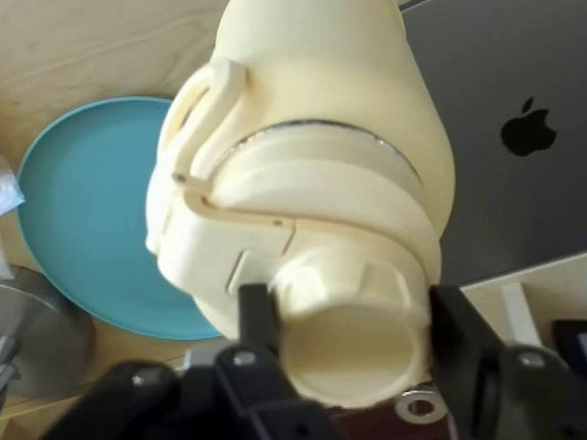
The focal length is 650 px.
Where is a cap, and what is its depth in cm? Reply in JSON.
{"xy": [352, 315], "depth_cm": 15.5}
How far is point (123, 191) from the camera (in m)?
0.575
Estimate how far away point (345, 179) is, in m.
0.167
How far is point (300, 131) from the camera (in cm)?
17.9
